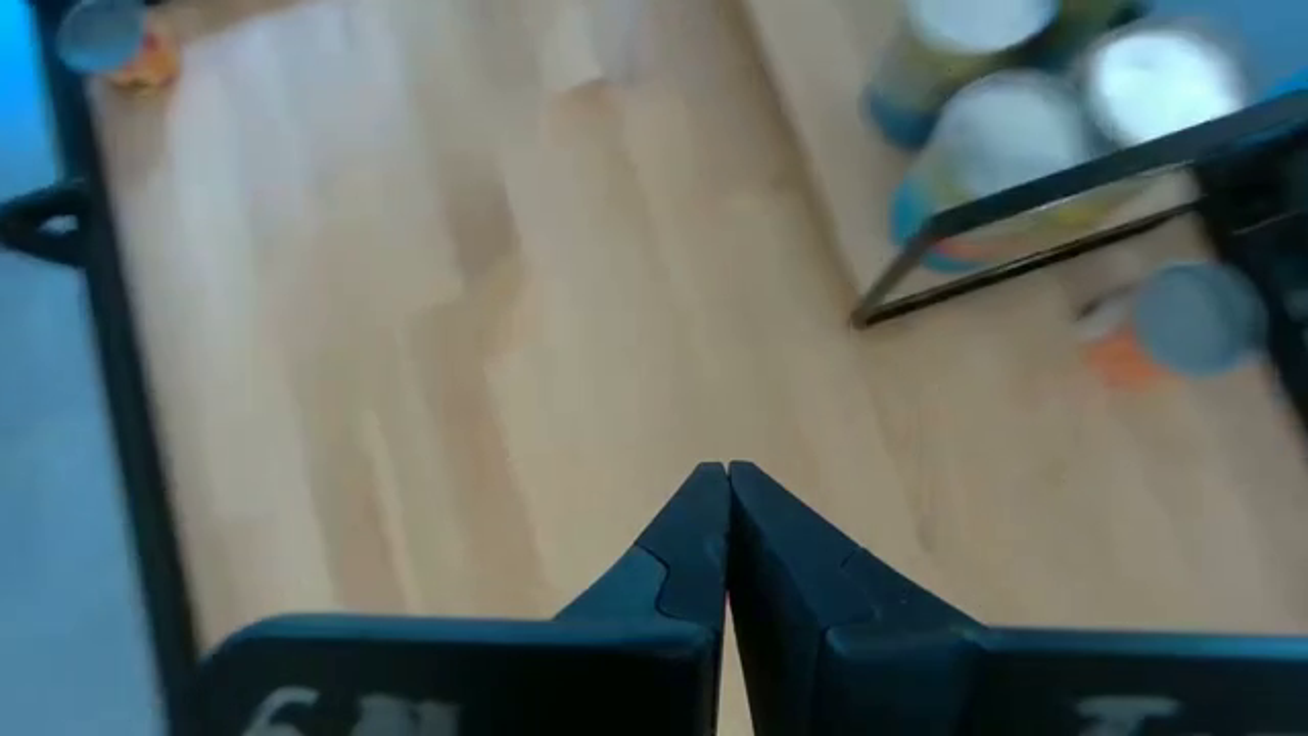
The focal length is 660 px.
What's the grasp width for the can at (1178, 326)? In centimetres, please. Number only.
6.0
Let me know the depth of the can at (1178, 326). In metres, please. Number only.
0.359
